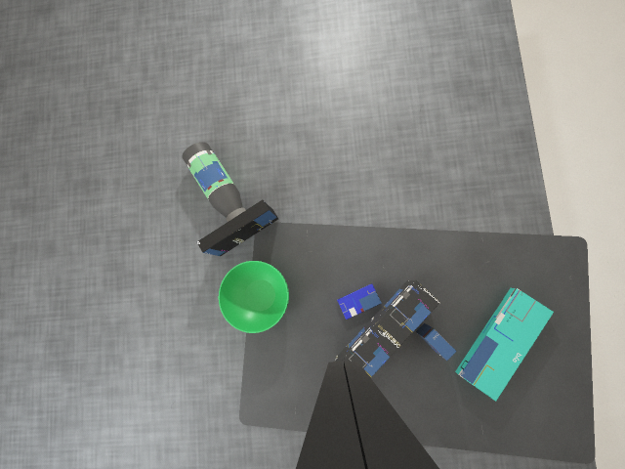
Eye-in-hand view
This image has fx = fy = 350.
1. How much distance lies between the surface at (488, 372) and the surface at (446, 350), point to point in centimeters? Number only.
7.5
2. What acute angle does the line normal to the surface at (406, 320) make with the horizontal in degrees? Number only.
90
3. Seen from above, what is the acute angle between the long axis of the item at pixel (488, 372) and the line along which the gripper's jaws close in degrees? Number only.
53
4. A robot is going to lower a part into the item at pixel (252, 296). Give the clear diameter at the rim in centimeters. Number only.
8.9
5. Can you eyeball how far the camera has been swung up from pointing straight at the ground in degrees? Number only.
10
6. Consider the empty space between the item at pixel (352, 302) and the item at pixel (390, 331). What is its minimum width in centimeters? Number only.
0.5
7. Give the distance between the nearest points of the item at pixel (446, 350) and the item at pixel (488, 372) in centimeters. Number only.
3.0
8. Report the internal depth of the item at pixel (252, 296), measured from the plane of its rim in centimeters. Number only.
3.7
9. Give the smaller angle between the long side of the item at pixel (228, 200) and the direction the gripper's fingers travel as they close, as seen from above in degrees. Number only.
58
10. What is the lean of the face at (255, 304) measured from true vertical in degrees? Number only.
88
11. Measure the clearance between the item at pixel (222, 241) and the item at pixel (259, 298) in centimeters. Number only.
3.2
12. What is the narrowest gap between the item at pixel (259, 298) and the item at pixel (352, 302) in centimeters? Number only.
6.5
